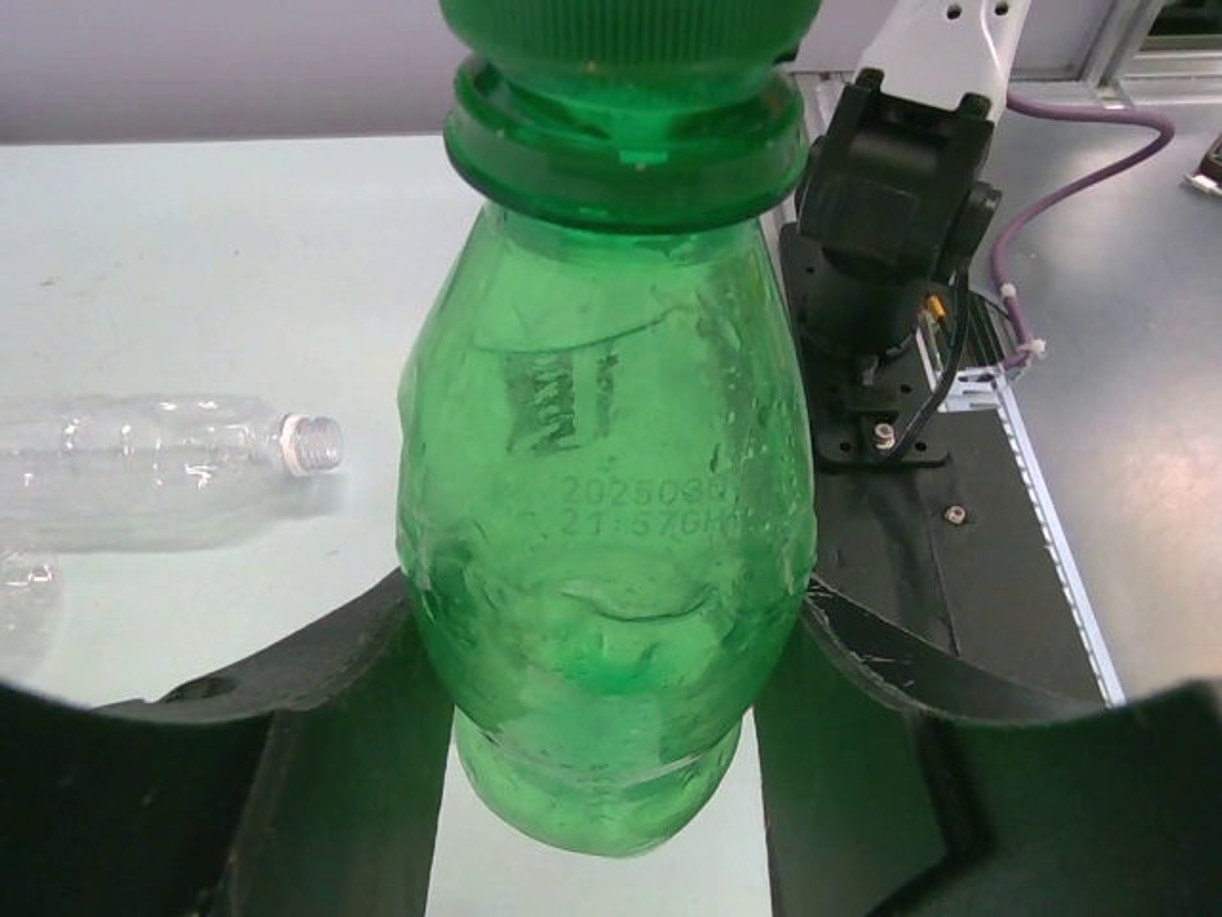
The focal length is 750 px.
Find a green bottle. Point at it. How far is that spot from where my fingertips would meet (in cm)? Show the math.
Where the fingertips would meet: at (608, 552), depth ~ 14.9 cm
Green bottle: at (608, 516), depth ~ 8.3 cm
Forward = object depth - fingertip depth = 8.3 - 14.9 = -6.6 cm
Right of the fingertips ~ 0.1 cm
Down from the fingertips ~ -1.2 cm
Total distance = sqrt(forward**2 + right**2 + down**2) = sqrt((-6.6)**2 + 0.1**2 + (-1.2)**2) = 6.7 cm
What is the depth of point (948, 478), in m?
0.388
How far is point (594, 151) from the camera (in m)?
0.067
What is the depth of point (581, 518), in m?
0.083
